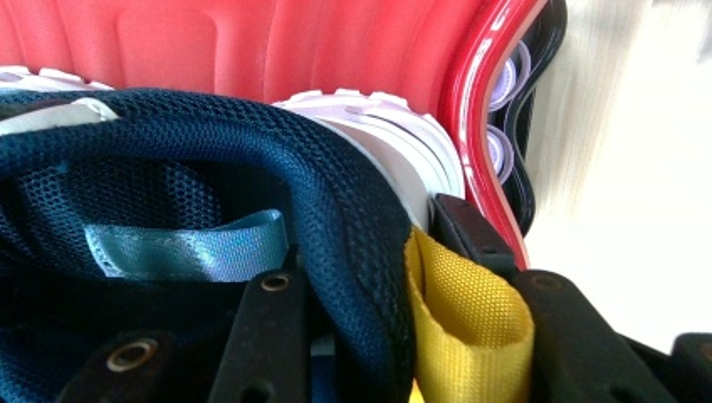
distance from camera to pixel (x=593, y=162)	0.395 m
pixel (x=640, y=148) distance from lens	0.375 m
pixel (x=625, y=214) camera depth	0.390 m
pixel (x=660, y=140) camera distance	0.367 m
depth of pixel (x=546, y=173)	0.416 m
depth at pixel (x=669, y=64)	0.354 m
depth reading for pixel (x=593, y=145)	0.392 m
